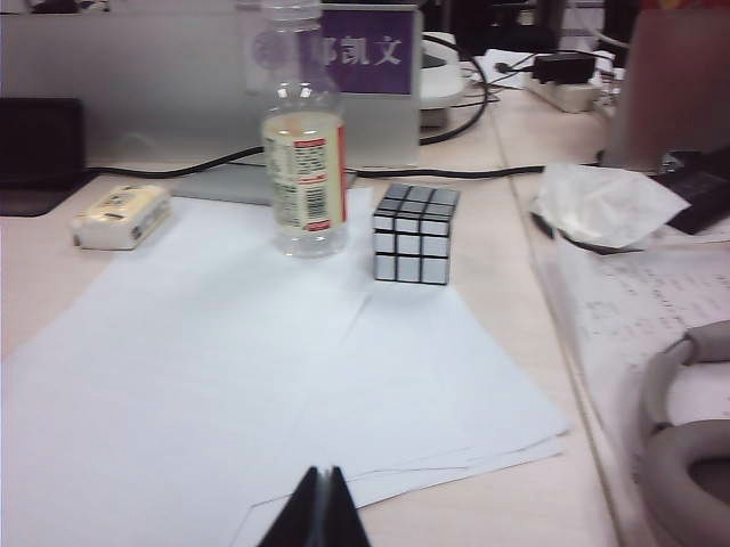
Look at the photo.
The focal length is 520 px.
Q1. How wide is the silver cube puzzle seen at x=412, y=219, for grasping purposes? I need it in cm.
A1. Probably around 5.6 centimetres.

